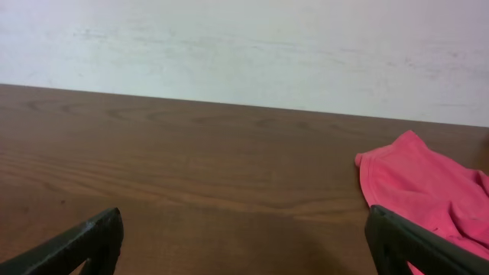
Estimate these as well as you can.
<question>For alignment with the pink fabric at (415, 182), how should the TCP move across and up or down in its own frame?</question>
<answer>right: 0.248 meters / down: 0.136 meters</answer>
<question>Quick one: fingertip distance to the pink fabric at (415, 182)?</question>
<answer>approximately 0.362 meters</answer>
